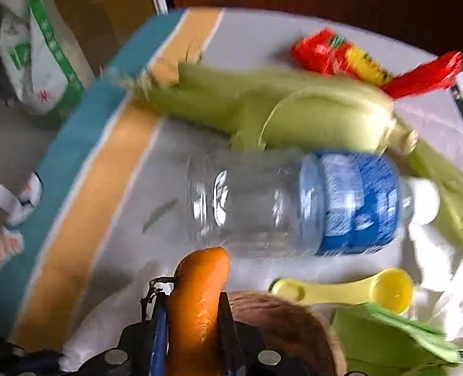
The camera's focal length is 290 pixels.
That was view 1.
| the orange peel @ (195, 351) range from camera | 4 inches |
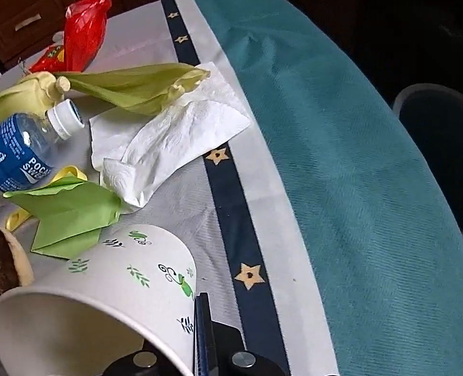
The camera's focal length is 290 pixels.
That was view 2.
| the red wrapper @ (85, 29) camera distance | 10 inches |
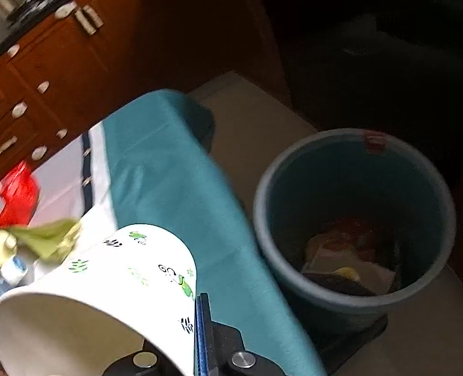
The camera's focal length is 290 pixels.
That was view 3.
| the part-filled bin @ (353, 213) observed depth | 18 inches |
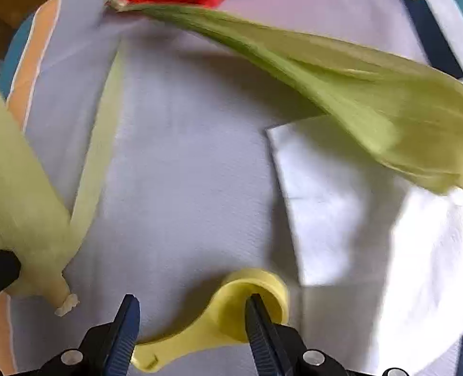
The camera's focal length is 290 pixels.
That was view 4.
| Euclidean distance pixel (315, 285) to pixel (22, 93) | 12 inches |
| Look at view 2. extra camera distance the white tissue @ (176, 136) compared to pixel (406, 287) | 2 inches |
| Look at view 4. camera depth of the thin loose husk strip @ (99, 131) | 7 inches |
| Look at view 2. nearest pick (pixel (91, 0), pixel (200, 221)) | Pixel (200, 221) |
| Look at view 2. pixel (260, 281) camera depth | 6 inches |
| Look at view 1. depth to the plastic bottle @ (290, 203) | 6 inches |
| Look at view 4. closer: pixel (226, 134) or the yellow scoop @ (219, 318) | The yellow scoop @ (219, 318) |
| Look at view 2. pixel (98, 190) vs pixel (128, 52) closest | Pixel (98, 190) |
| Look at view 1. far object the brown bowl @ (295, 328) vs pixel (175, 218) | Pixel (175, 218) |
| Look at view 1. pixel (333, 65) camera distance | 10 inches |
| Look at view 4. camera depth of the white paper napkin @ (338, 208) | 5 inches |
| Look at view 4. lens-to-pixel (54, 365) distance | 2 inches |
